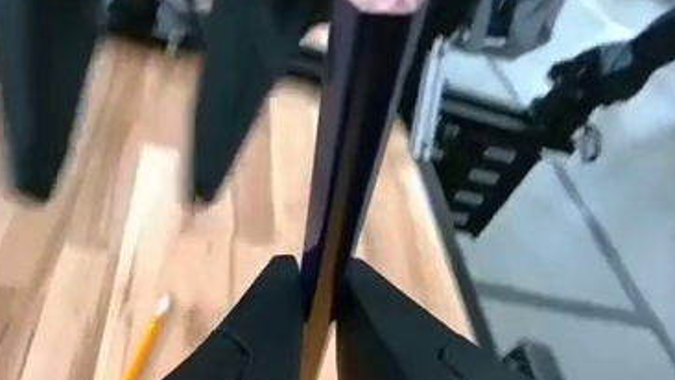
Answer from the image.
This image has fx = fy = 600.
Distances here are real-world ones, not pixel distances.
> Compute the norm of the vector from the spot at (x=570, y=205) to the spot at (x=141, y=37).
Roughly 92.8 inches.
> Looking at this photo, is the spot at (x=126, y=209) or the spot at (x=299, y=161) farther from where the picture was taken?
The spot at (x=299, y=161) is deeper.
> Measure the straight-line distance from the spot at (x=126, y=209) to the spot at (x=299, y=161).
Roughly 8.3 inches in a straight line.
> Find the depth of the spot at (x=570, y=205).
Estimated at 106.1 inches.
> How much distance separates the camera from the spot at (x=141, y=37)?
Close to 27.6 inches.
